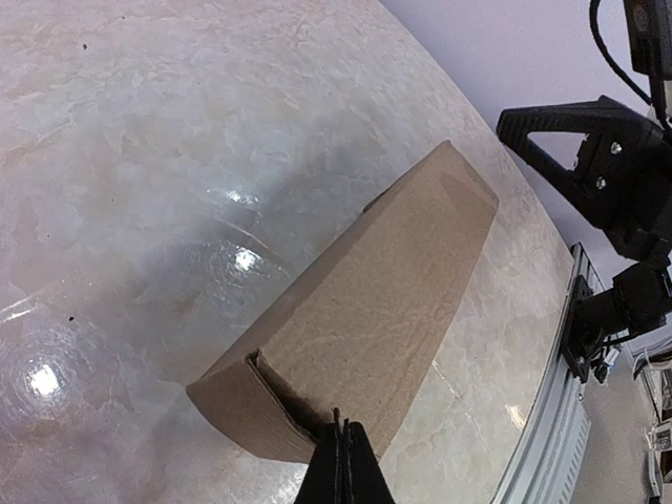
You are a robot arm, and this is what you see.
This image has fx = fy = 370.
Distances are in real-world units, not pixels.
The straight-line distance between the spot at pixel (290, 406) and the spot at pixel (525, 184) is 56.2 centimeters.
The distance from the camera to the spot at pixel (452, 135) is 44.2 centimeters.
From where the picture was taken, the spot at pixel (258, 117) is about 26.4 centimeters away.
Comparing the spot at pixel (221, 191) with the spot at pixel (286, 174), the object at greater depth is the spot at pixel (286, 174).
The estimated distance from the spot at pixel (258, 117) to the spot at pixel (452, 135) is 27.5 centimeters.
The camera is separated from the spot at pixel (439, 446) by 22.6 centimeters.
The spot at pixel (290, 406) lies at roughly 9.9 centimeters from the camera.
